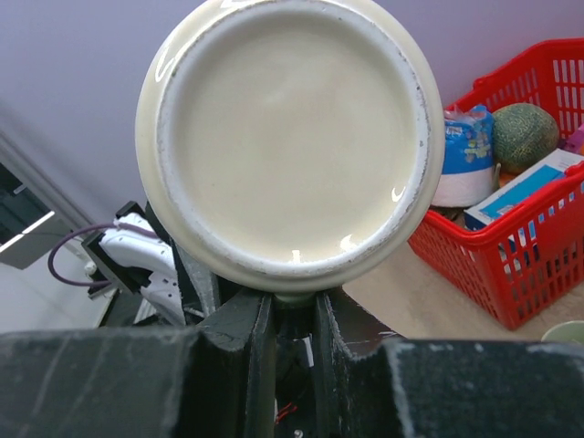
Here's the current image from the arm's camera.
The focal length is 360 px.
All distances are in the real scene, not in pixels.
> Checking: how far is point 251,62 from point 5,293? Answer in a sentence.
Point 251,62 and point 5,293 sit about 2593 mm from each other.
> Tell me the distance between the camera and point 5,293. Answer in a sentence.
By my estimate, point 5,293 is 2027 mm from the camera.
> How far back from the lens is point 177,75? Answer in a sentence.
By my estimate, point 177,75 is 83 mm from the camera.
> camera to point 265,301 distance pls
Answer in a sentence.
The distance from the camera to point 265,301 is 97 mm.
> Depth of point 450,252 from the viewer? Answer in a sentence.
The picture puts point 450,252 at a depth of 517 mm.
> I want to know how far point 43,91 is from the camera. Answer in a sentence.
The depth of point 43,91 is 605 mm.
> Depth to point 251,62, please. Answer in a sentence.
Point 251,62 is at a depth of 87 mm.
